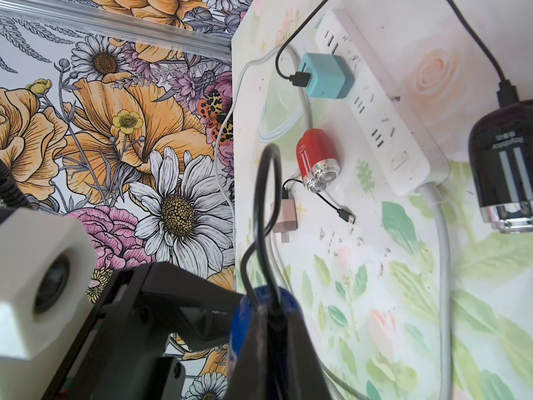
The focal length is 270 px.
Operator: In a top-to-bottom list of what's in the photo, would the white power strip be placed after the teal charger plug?
a) yes
b) no
Robot: a
Operator: Would the white power strip be on the left or right hand side of a person looking over the camera's shoulder?
a) right
b) left
Robot: a
Operator: Does dragging the white power strip rightward take it away from the middle of the image?
a) yes
b) no
Robot: a
